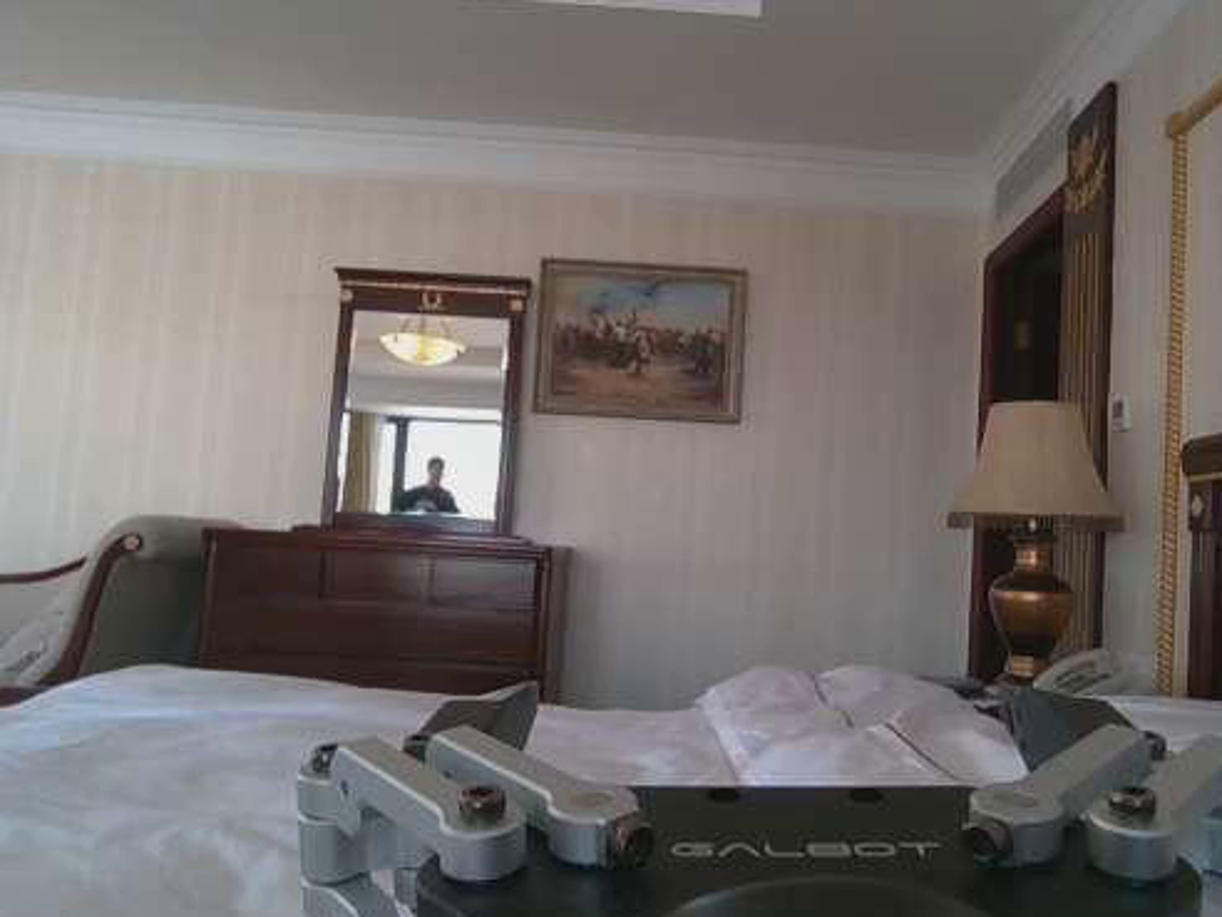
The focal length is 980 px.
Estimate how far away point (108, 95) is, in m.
3.628
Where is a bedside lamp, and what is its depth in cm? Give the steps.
Position in the image: (1036, 478)
Endpoints: (992, 405), (1070, 615)
Apparent size = √((1070 − 992)² + (615 − 405)²) = 224 px
Physical size ≈ 56.2 cm
Distance from the camera = focal length × physical size ÷ apparent size = 980 × 56.2 ÷ 224 = 245.9 cm
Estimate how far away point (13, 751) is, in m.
1.096
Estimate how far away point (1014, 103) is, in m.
3.327
